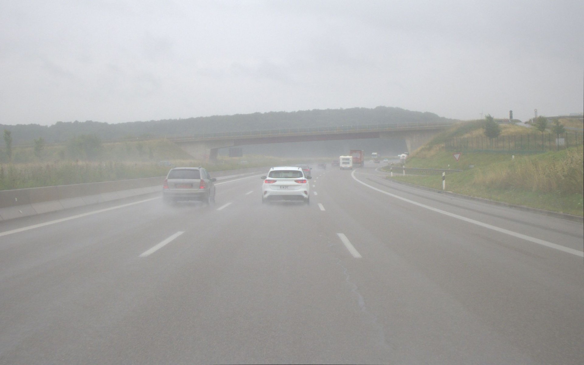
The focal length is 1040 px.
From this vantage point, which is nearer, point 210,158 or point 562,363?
point 562,363

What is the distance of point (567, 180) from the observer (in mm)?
44012

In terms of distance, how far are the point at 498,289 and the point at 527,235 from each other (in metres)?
9.95

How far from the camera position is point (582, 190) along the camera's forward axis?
41.3m

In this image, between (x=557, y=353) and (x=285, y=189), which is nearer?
(x=557, y=353)

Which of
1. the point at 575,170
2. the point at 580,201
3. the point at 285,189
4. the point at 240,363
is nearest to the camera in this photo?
the point at 240,363

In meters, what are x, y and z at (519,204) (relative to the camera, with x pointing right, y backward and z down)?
(8.58, -38.95, 0.94)

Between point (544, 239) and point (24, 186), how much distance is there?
15.8 metres

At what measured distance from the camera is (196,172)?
35.9 m

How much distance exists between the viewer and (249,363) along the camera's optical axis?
8004 millimetres

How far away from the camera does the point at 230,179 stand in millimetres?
35945

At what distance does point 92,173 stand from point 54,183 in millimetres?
6381

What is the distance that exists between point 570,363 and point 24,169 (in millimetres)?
24829

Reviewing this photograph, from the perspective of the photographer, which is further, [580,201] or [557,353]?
[580,201]

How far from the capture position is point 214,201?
36.1 m

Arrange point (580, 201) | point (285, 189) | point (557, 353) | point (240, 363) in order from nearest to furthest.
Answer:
1. point (240, 363)
2. point (557, 353)
3. point (580, 201)
4. point (285, 189)

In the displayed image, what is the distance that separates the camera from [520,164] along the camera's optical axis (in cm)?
6287

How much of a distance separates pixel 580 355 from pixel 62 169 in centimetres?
2897

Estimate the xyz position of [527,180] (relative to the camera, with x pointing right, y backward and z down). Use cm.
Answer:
(1197, -5249, 10)

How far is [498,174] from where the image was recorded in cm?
6194

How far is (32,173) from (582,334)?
25.3 metres

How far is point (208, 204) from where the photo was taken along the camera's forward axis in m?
35.9

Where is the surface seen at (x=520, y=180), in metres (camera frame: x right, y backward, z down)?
(12.06, -54.49, 0.11)
